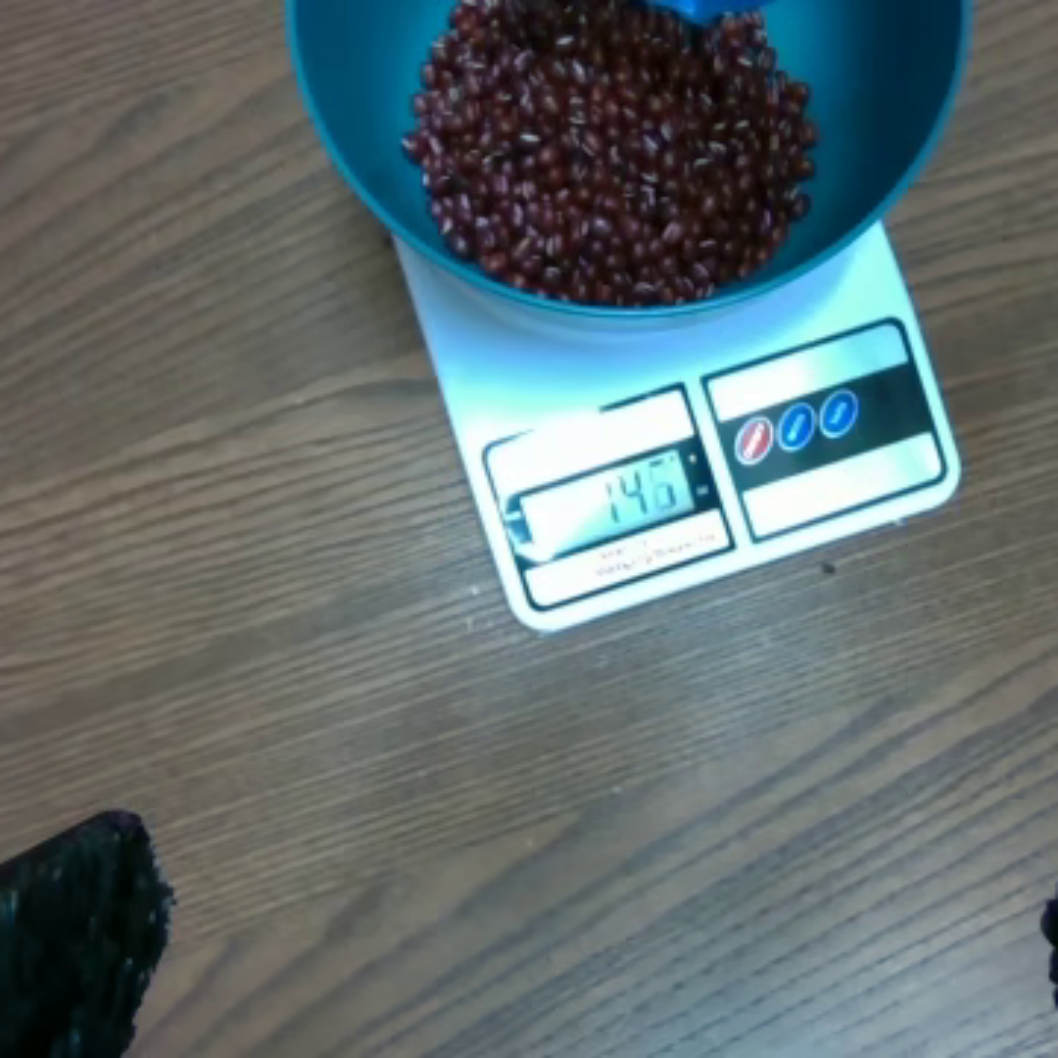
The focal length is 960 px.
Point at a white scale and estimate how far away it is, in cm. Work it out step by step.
Pixel: (689, 445)
Edges: (459, 443), (909, 304)
Size in the image = √((909 − 459)² + (443 − 304)²) = 471 px
Physical size ≈ 15.1 cm
Distance from the camera = focal length × physical size ÷ size in the image = 960 × 15.1 ÷ 471 = 30.8 cm
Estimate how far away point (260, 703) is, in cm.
31.2
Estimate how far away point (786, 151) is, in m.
0.286
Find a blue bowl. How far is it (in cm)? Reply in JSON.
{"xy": [877, 48], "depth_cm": 27.3}
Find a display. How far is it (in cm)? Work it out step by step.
Pixel: (630, 498)
Edges: (530, 529), (684, 480)
Size in the image = √((684 − 530)² + (529 − 480)²) = 162 px
Physical size ≈ 5.1 cm
Distance from the camera = focal length × physical size ÷ size in the image = 960 × 5.1 ÷ 162 = 30.2 cm
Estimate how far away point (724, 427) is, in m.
0.304
